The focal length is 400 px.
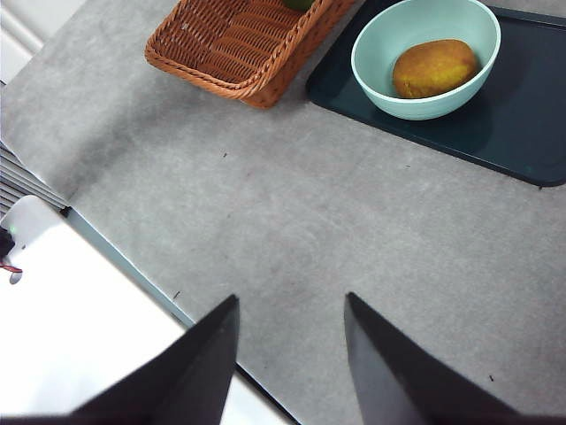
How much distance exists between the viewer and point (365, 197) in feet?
1.191

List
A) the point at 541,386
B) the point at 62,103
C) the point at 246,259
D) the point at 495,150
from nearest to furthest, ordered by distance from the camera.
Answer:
the point at 541,386
the point at 495,150
the point at 246,259
the point at 62,103

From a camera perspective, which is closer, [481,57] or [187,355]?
[187,355]

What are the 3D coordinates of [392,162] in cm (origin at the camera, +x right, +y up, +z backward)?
(9.5, 4.5, -37.0)

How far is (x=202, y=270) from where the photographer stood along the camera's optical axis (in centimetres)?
39.0

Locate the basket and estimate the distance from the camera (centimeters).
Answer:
[240,43], 50.2 centimeters

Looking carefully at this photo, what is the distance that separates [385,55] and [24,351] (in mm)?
480

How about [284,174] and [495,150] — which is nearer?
[495,150]

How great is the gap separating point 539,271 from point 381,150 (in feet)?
0.537

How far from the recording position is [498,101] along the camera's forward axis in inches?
14.02

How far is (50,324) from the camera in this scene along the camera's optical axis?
424 millimetres

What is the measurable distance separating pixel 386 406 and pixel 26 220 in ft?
1.828

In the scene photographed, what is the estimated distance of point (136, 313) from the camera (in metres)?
0.394

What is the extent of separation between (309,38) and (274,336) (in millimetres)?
307

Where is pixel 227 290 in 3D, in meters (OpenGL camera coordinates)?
(-0.058, -0.074, -0.371)

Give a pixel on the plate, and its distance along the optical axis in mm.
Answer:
(522, 132), 335 mm

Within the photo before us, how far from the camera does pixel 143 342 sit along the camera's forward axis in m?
0.377

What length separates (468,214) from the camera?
325 millimetres

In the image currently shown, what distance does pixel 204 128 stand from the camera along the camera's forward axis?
0.473 meters

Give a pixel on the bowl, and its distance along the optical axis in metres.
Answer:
(380, 63), 0.389 metres

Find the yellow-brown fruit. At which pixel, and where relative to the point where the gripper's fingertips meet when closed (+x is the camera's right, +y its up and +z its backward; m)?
(437, 68), offset (0.123, 0.150, -0.215)
